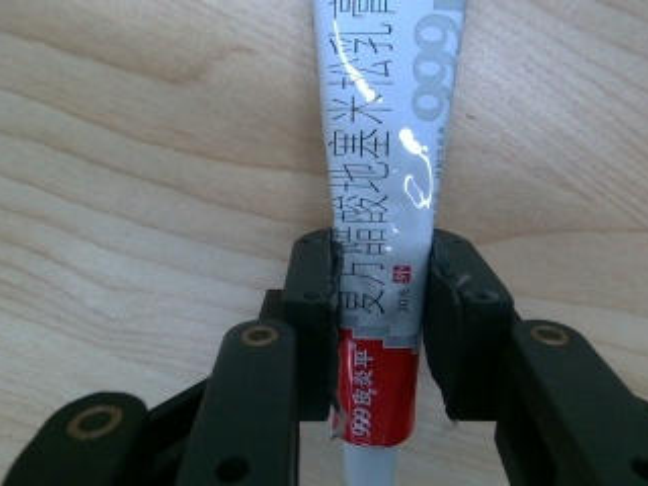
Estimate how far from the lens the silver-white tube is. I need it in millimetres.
It's about 78 mm away.
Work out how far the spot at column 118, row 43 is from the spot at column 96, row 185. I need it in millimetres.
Just about 32 mm.
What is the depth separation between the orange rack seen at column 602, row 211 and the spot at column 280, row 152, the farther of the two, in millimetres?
No orange rack in view, so I can't say.
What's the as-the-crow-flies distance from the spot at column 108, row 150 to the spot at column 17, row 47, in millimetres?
27 mm
